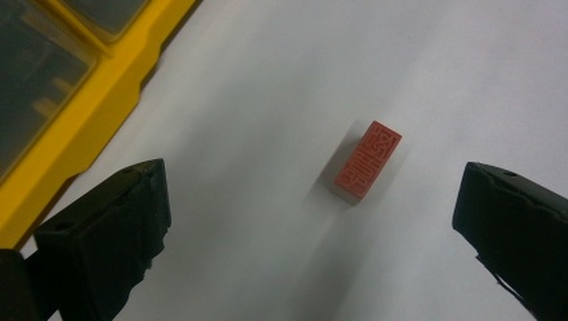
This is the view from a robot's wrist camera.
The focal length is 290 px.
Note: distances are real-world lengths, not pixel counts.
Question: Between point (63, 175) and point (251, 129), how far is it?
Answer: 99mm

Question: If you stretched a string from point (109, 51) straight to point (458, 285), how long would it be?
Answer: 203mm

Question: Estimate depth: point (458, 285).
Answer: 132mm

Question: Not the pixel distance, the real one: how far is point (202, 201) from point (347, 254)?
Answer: 78mm

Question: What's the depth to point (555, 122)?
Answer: 147mm

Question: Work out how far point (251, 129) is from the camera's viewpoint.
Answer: 160mm

